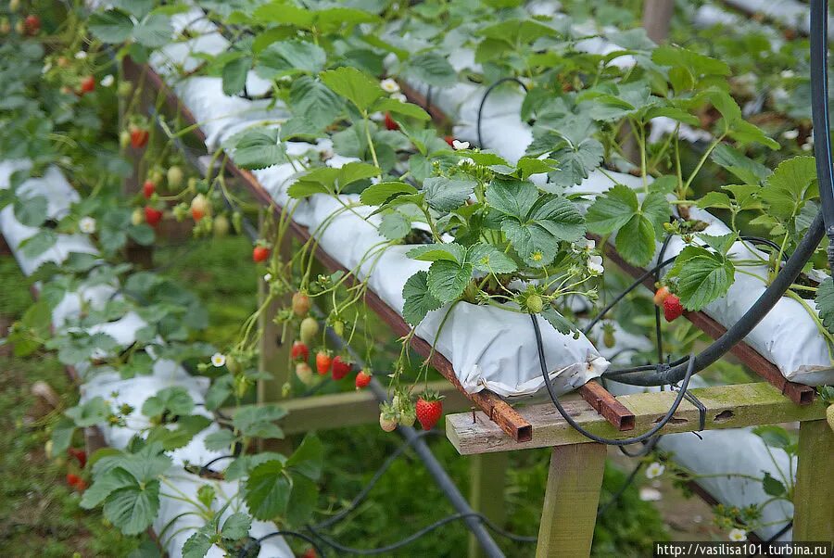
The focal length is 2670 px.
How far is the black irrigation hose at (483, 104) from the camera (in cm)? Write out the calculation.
Endpoints: (526, 84), (479, 146)
Real span: about 9.5 cm
Span in the image = sqrt((526 - 479)^2 + (146 - 84)^2) = 78 px
Depth = focal length * real span / span in the image = 2670 * 9.5 / 78 = 325.2 cm
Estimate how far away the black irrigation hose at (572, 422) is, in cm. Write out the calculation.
Endpoints: (541, 372), (705, 415)
Real span: about 16.9 cm
Span in the image = sqrt((705 - 541)^2 + (415 - 372)^2) = 170 px
Depth = focal length * real span / span in the image = 2670 * 16.9 / 170 = 265.4 cm
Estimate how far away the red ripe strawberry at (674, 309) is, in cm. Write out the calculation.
Endpoints: (671, 293), (671, 321)
Real span: about 3.0 cm
Span in the image = 321 - 293 = 28 px
Depth = focal length * real span / span in the image = 2670 * 3.0 / 28 = 286.1 cm
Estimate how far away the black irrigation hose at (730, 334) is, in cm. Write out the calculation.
Endpoints: (615, 381), (822, 220)
Real span: about 25.9 cm
Span in the image = sqrt((822 - 615)^2 + (381 - 220)^2) = 262 px
Depth = focal length * real span / span in the image = 2670 * 25.9 / 262 = 263.9 cm
